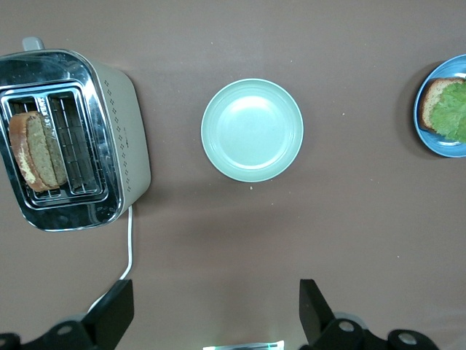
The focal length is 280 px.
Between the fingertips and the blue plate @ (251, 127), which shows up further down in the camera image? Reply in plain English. The fingertips are further down in the camera image.
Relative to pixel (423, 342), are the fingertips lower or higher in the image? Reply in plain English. In the image, the fingertips appear higher than pixel (423, 342).
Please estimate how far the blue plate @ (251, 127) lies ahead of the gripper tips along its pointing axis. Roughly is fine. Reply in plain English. The gripper's remaining advance to be level with the blue plate @ (251, 127) is 0.41 m.
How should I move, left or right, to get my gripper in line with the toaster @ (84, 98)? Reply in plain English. The lateral correction needed for the toaster @ (84, 98) is to the left.
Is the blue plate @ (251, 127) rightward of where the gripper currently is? Yes.
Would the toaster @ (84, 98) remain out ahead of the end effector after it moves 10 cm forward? Yes.
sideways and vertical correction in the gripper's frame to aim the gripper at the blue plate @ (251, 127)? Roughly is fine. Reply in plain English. To center the blue plate @ (251, 127) on the tool axis, the gripper moves 0.04 m to the right and 0.13 m up.
